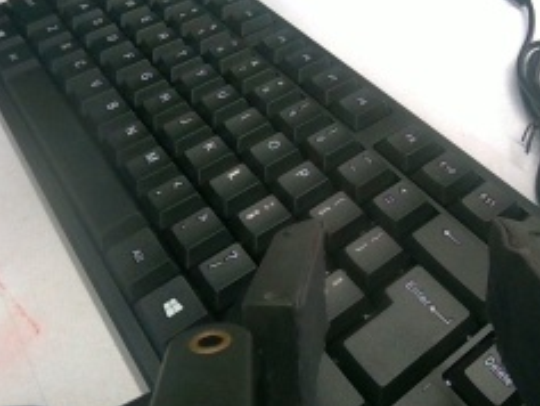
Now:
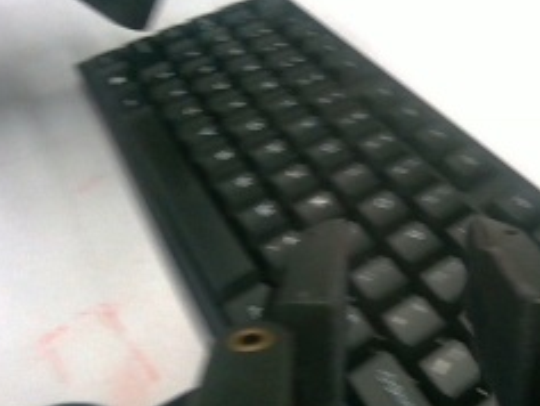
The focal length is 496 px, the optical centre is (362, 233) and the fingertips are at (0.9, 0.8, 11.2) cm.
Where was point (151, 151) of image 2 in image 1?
[34, 107]
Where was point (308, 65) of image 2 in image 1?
[206, 15]
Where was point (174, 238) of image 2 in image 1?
[57, 191]
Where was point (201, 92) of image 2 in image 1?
[92, 46]
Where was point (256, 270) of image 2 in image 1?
[139, 215]
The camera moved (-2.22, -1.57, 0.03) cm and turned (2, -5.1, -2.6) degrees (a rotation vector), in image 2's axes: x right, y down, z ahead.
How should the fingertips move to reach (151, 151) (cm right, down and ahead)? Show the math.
Match in image 1: (34, 107)
Lens distortion: small
With the camera's turn undone = (34, 107) rotated by (-2, 5.1, 2.6) degrees = (102, 118)
Shift in x = 102 − 151 = -49 px
Pixels from centre = 102 − 362 = -260 px
Depth = (focal length × move right − pixels from centre × move ahead) / shift = (496 × (-2.22) − (-260) × 0.03) / (-49) = (-1101.12 − (-7.8)) / (-49) = -1093.32 / (-49) = 22.3 cm
Right of the camera = (x − centre x) × depth / focal length = (151 − 362) × 22.3 / 496 = -9.5 cm
Down from the camera = (y − centre y) × depth / focal length = (151 − 233) × 22.3 / 496 = -3.7 cm
Offset = (right, down, depth) − fingertips = (-9.5, -3.7, 22.3) − (0.9, 0.8, 11.2) = (-10.4, -4.5, 11.1) cm
Would the fingertips close on that exact spot? no
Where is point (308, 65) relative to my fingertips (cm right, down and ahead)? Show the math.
Match in image 1: (206, 15)
Lens distortion: small
With the camera's turn undone = (206, 15) rotated by (-2, 5.1, 2.6) degrees = (264, 34)
Shift in x = 264 − 308 = -44 px
Pixels from centre = 264 − 362 = -98 px
Depth = (focal length × move right − pixels from centre × move ahead) / shift = (496 × (-2.22) − (-98) × 0.03) / (-44) = (-1101.12 − (-2.94)) / (-44) = -1098.18 / (-44) = 25.0 cm
Right of the camera = (x − centre x) × depth / focal length = (308 − 362) × 25.0 / 496 = -2.7 cm
Down from the camera = (y − centre y) × depth / focal length = (65 − 233) × 25.0 / 496 = -8.5 cm
Offset = (right, down, depth) − fingertips = (-2.7, -8.5, 25.0) − (0.9, 0.8, 11.2) = (-3.6, -9.3, 13.8) cm
Would the fingertips close on that exact spot? no
